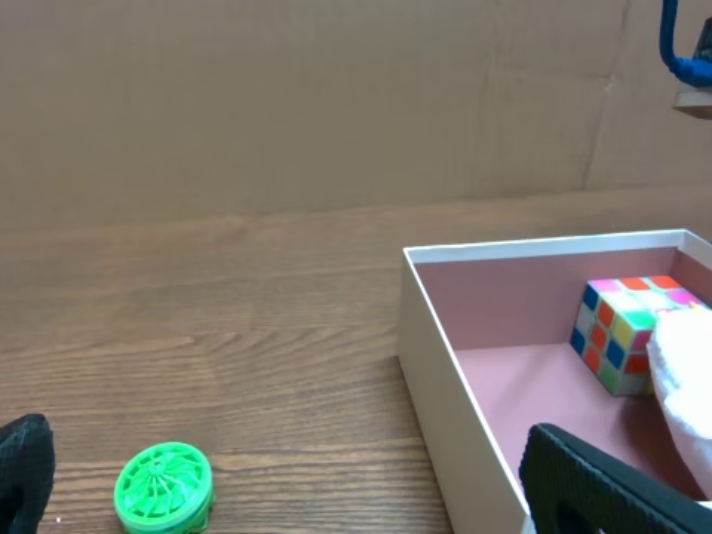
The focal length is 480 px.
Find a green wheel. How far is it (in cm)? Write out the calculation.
Pixel: (165, 497)
Edges: (116, 488), (212, 488)
Size in pixels = 212 - 116 = 96 px
Actual size ~ 5.2 cm
Depth = focal length * actual size / size in pixels = 480 * 5.2 / 96 = 26.0 cm
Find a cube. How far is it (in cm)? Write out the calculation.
Pixel: (623, 303)
Edges: (596, 375), (656, 275)
Size in pixels = sqrt((656 - 596)**2 + (375 - 275)**2) = 117 px
Actual size ~ 7.9 cm
Depth = focal length * actual size / size in pixels = 480 * 7.9 / 117 = 32.4 cm
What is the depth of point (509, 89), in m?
0.542
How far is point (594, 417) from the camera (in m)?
0.299
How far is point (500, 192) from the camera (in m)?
0.604
